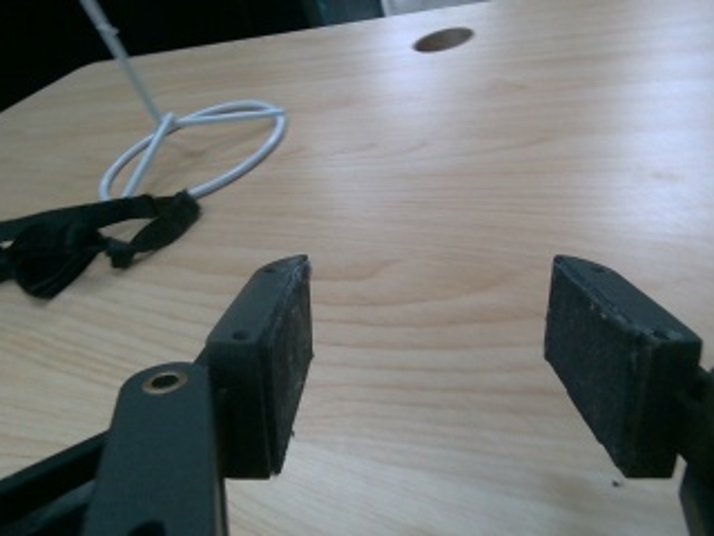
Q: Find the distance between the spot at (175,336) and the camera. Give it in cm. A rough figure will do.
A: 21 centimeters from the camera.
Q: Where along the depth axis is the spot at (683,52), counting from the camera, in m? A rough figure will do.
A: The camera is 0.28 meters from the spot at (683,52).
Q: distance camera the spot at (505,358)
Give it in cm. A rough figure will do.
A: 16 centimeters from the camera.
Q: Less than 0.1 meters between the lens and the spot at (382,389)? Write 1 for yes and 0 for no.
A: 0
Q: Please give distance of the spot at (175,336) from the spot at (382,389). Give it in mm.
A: Roughly 99 millimeters.
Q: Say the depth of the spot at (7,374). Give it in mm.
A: Somewhere near 225 millimeters.
